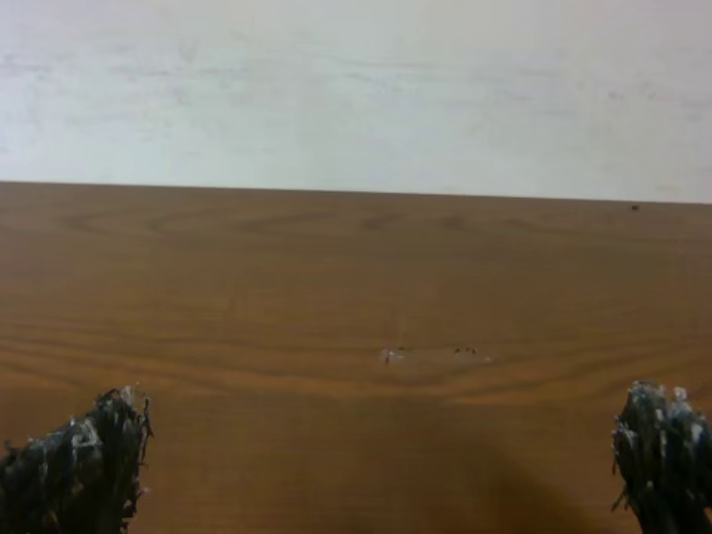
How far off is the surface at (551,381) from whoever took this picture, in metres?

I'd say 0.336 metres.

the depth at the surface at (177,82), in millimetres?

The camera is 555 millimetres from the surface at (177,82).

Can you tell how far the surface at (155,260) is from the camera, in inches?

Maybe 18.4 inches.

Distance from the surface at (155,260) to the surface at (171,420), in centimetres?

It comes to 20.7 centimetres.

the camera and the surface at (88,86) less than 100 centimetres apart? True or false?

True.

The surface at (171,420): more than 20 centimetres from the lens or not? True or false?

True.

